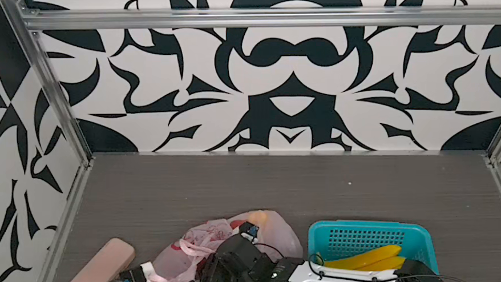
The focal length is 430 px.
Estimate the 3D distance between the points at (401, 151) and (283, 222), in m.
0.50
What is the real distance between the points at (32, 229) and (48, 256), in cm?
9.3
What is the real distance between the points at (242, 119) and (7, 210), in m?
0.61
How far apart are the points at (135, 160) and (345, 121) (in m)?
0.62
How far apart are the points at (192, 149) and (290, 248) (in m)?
0.50
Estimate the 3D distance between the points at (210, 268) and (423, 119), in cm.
74.7
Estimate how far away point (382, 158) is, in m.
1.25
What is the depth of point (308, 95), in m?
1.15
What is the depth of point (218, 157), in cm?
126.9
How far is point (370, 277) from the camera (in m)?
0.59
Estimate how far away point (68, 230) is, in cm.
111.9
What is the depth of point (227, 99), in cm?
116.6
